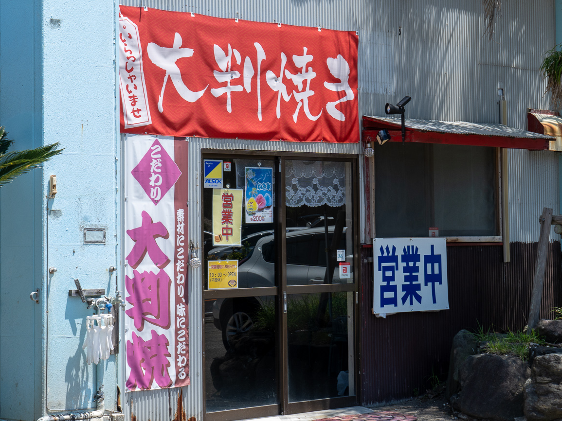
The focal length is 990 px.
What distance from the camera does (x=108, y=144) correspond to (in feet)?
27.4

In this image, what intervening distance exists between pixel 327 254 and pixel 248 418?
5.92ft

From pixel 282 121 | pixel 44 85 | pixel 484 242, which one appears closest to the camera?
pixel 44 85

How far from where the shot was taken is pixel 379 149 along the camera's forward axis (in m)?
10.5

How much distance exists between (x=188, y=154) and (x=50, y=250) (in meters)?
1.62

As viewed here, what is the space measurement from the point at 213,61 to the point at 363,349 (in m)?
3.38

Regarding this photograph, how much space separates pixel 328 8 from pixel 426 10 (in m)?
1.41

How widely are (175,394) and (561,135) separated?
5.82m

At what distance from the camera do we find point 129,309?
8491 millimetres

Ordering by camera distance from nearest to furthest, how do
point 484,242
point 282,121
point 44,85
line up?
point 44,85, point 282,121, point 484,242

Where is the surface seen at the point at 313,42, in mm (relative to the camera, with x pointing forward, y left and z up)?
(9886, -322, 1690)

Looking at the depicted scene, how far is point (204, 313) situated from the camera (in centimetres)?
904

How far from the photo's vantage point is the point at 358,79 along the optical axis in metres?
10.3

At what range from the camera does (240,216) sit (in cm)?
930

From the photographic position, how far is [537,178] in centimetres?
1198

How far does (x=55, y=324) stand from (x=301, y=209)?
2846 mm

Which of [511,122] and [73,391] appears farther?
[511,122]

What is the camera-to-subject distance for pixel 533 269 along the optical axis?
11.9 metres

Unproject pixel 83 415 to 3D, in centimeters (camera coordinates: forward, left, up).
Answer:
(812, 160, -167)

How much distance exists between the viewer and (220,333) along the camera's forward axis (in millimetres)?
9210

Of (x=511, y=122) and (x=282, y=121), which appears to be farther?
(x=511, y=122)

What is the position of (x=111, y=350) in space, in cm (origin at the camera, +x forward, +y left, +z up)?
(821, 140, -116)

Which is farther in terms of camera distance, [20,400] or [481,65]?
[481,65]
